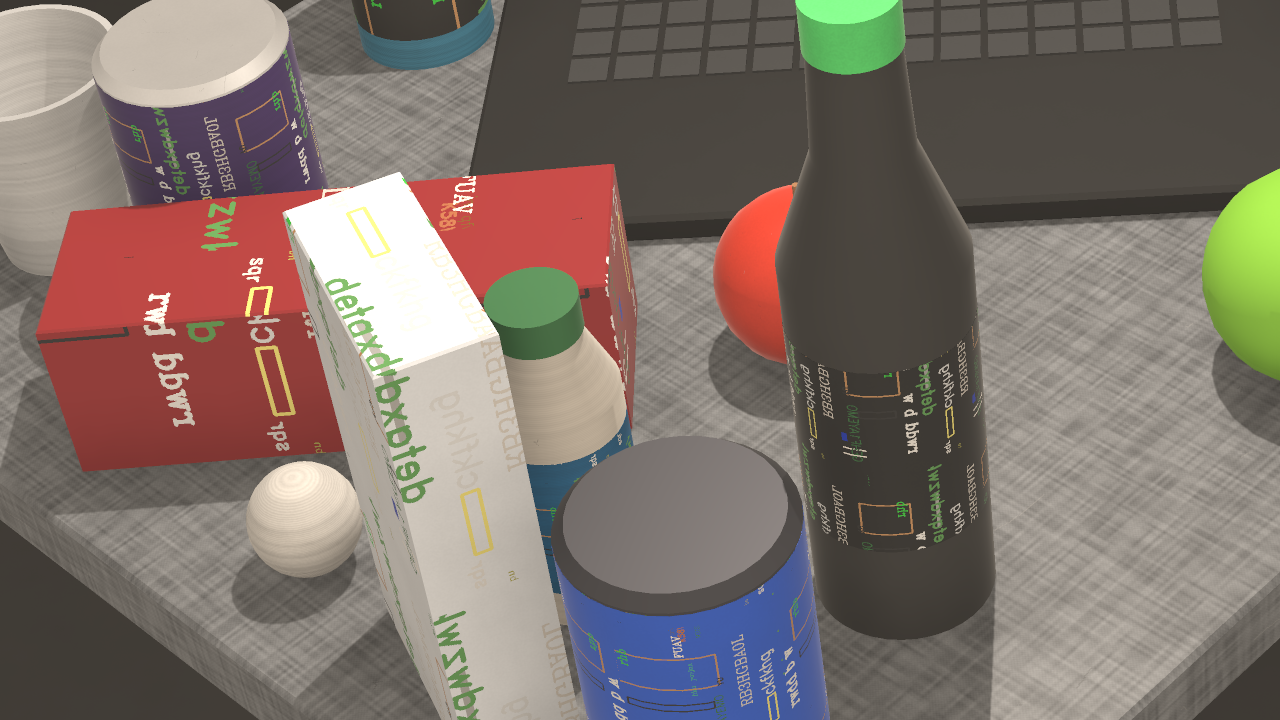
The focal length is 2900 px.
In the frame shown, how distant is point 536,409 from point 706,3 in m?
0.354

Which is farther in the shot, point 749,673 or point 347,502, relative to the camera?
point 347,502

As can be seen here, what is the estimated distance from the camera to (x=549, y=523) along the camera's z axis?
935 millimetres

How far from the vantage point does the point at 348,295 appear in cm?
83.5

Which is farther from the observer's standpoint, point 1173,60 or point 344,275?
point 1173,60

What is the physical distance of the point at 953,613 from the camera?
3.078ft

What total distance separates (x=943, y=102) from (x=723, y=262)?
0.160m

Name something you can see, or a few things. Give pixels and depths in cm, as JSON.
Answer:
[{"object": "bottle", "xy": [882, 343], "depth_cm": 85.9}, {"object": "ball", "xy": [304, 519], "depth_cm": 97.3}]

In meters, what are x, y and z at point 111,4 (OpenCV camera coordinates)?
(-0.453, -0.305, 2.480)

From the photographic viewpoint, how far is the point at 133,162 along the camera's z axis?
1.070 metres

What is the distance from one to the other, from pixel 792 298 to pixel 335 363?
0.458 feet

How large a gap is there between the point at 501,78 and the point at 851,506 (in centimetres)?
35.2

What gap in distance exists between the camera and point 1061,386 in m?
1.024

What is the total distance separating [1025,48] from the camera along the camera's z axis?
3.808 ft

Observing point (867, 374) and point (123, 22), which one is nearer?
point (867, 374)

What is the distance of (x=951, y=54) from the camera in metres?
1.164

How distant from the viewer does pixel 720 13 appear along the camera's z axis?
3.963 feet

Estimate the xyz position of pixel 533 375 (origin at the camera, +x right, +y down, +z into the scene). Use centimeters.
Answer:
(-3.3, 0.5, 90.4)
